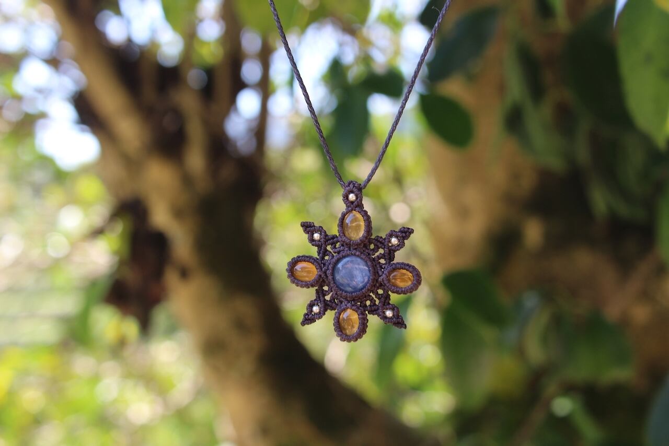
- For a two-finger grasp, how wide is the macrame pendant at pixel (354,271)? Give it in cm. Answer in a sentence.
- The width across the macrame pendant at pixel (354,271) works out to 5 cm.
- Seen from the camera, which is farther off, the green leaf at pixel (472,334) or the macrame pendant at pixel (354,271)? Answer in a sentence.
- Between the green leaf at pixel (472,334) and the macrame pendant at pixel (354,271), the greater distance from the camera belongs to the green leaf.
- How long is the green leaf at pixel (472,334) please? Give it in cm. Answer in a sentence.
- In the real world, the longest dimension of the green leaf at pixel (472,334) is about 7 cm.
